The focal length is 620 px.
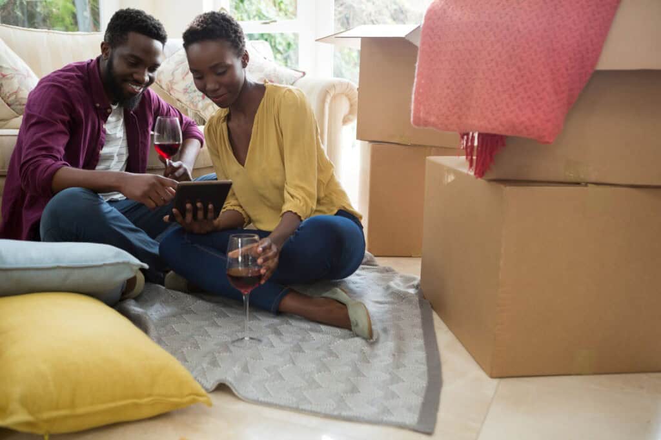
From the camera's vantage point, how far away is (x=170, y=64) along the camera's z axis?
276cm

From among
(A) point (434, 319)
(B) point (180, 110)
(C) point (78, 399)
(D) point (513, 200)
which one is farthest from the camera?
(B) point (180, 110)

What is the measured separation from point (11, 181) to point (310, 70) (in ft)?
8.43

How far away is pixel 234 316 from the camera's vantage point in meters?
1.59

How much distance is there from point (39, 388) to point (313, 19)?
338 centimetres

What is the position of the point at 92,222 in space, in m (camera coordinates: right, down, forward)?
(-0.63, 0.01, 1.66)

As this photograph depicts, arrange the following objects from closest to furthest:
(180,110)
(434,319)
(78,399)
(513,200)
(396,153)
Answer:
(78,399) < (513,200) < (434,319) < (396,153) < (180,110)

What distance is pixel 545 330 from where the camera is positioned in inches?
50.7

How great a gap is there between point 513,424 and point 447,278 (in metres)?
0.50

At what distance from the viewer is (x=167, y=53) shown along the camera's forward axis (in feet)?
9.43

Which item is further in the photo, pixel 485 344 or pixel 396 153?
pixel 396 153

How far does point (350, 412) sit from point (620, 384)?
0.57m

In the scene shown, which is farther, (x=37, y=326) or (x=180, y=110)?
(x=180, y=110)

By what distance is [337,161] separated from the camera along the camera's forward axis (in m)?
2.71

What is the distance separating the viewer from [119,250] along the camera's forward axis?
54.3 inches

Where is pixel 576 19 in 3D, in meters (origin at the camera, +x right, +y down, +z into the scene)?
(0.43, -0.35, 1.09)

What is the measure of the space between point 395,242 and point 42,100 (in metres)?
1.25

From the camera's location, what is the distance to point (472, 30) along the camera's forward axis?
45.4 inches

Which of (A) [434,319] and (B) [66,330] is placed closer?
(B) [66,330]

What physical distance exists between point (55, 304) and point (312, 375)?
0.52 metres

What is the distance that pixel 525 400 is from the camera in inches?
47.3

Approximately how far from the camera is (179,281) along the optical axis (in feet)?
5.82

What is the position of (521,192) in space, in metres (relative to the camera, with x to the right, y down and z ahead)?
(0.38, -0.05, 1.24)
